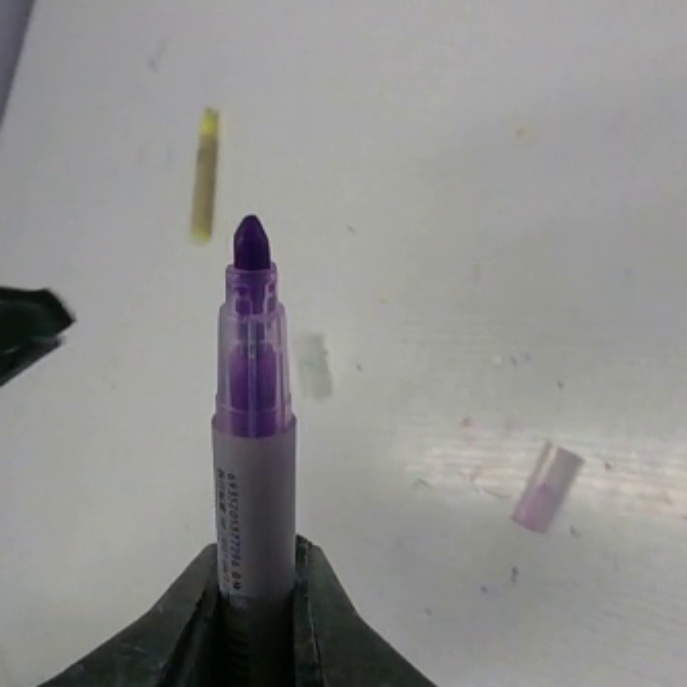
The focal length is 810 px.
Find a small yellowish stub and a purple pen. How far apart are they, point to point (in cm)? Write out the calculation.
Small yellowish stub: at (208, 140), depth ~ 58.1 cm
Purple pen: at (255, 427), depth ~ 10.1 cm
Gap in the image plane ~ 23.5 cm
Depth gap = 58.1 - 10.1 = 48.0 cm
Distance = sqrt(gap in the image plane**2 + depth gap**2) = sqrt(23.5**2 + 48.0**2) = 53.4 cm
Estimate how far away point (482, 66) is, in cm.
43.3
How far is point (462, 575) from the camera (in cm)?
38.1
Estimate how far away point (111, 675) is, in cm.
8.6
